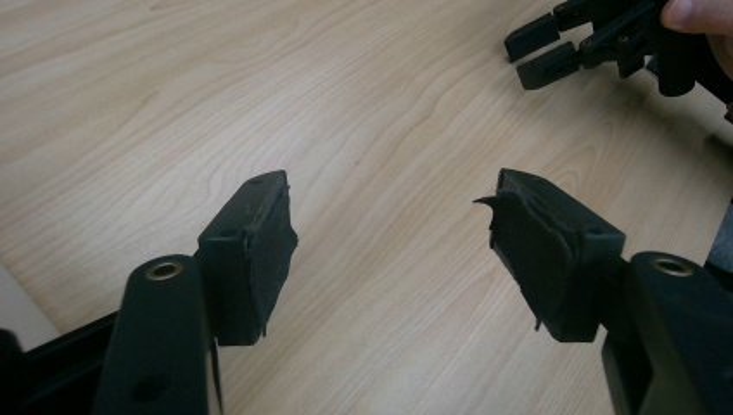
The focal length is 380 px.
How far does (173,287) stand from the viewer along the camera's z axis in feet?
0.224

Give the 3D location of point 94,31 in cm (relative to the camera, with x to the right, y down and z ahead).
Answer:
(-18.0, -11.6, 24.6)

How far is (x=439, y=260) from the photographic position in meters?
0.238

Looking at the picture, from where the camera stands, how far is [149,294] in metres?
0.067

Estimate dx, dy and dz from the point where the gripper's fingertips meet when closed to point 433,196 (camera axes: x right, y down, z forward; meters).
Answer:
(0.040, -0.003, 0.148)

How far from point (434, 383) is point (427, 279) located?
0.058 metres

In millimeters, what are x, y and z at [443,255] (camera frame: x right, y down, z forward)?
(49, 30, 240)

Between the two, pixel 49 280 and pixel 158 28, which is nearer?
pixel 49 280

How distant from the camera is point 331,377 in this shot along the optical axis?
19.5cm

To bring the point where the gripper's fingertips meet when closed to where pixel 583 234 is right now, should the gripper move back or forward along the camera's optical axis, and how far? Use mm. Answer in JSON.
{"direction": "back", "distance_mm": 34}

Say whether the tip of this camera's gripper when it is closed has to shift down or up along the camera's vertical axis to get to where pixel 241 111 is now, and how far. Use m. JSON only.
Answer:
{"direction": "up", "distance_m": 0.059}

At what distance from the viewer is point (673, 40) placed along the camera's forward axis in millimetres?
260

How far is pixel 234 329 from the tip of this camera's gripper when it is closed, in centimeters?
5.3

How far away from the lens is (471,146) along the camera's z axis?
28.3 cm

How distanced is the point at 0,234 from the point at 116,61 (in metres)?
0.123

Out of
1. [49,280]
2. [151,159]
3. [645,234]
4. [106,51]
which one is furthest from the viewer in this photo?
[645,234]

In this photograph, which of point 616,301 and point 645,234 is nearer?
point 616,301

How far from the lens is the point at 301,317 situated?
0.204 metres

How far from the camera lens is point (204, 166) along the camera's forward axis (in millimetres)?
226

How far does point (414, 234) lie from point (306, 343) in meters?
0.093

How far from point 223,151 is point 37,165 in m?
0.097

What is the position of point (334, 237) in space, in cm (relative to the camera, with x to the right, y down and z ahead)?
(-2.0, 1.8, 22.7)

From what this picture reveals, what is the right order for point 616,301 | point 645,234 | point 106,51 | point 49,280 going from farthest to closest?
1. point 645,234
2. point 106,51
3. point 49,280
4. point 616,301

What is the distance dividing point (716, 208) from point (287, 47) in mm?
377

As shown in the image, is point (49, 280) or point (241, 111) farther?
point (241, 111)

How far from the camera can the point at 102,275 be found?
18.9 centimetres

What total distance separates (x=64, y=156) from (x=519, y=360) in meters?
0.288
